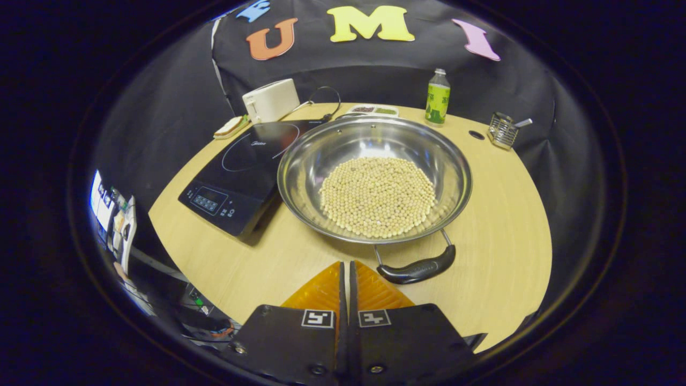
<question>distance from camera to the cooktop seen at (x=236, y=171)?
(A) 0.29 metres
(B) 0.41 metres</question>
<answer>A</answer>
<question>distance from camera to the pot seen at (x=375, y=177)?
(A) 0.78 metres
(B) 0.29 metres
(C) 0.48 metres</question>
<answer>B</answer>
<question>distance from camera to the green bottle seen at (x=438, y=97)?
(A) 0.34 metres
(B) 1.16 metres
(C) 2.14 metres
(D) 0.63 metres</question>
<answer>A</answer>
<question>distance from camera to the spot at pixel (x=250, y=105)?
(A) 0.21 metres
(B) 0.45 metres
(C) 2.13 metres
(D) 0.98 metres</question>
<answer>B</answer>
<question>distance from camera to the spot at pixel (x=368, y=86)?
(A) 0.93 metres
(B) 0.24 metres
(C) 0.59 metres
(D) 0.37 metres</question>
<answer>C</answer>
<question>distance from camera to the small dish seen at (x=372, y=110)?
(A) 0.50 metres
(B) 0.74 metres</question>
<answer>A</answer>
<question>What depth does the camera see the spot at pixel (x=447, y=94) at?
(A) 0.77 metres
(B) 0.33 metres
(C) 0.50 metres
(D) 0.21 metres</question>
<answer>B</answer>
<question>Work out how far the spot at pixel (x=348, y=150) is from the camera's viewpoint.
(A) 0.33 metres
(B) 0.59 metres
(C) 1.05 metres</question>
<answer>A</answer>
